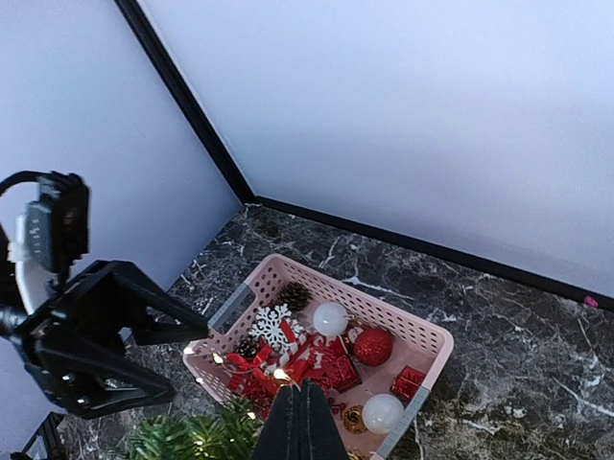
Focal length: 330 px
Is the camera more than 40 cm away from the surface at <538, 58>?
no
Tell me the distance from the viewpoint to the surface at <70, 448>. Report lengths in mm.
444
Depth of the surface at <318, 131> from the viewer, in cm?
49.6
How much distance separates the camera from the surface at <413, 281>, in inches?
18.0
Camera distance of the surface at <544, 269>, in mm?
377
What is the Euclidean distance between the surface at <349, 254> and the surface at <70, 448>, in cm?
67.6
